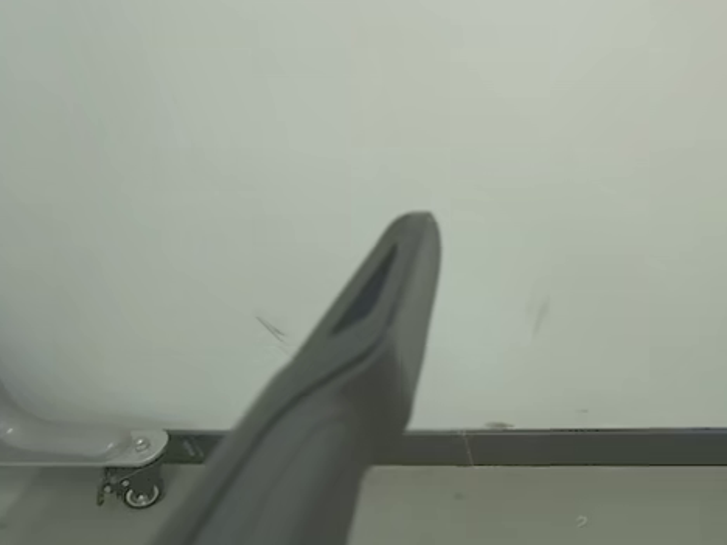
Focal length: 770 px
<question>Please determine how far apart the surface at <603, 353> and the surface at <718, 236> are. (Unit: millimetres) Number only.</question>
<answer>155</answer>
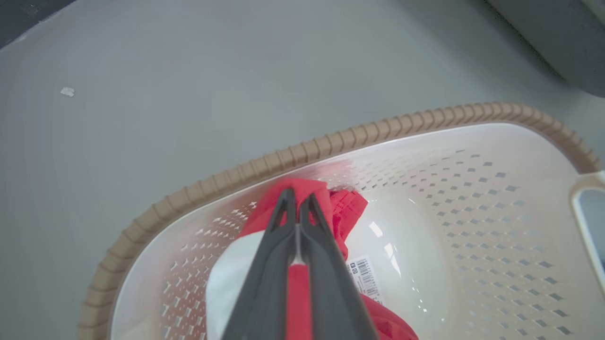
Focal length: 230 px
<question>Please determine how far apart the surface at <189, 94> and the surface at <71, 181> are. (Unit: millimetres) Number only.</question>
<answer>160</answer>
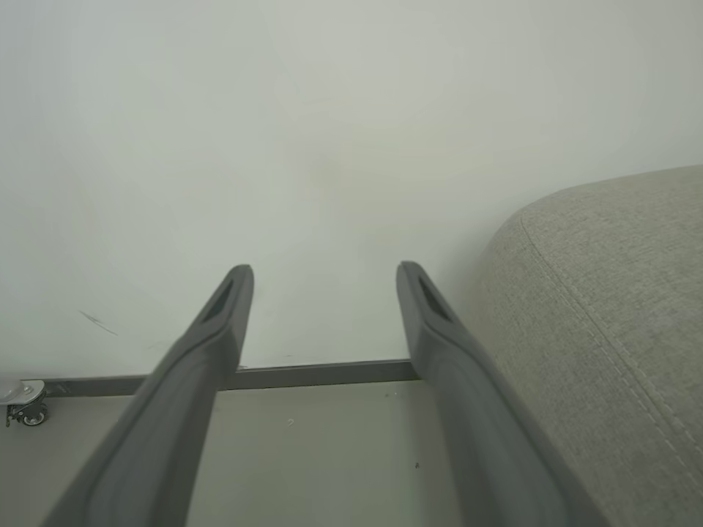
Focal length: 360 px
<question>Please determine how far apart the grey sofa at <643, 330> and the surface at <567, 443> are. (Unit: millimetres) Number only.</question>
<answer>71</answer>
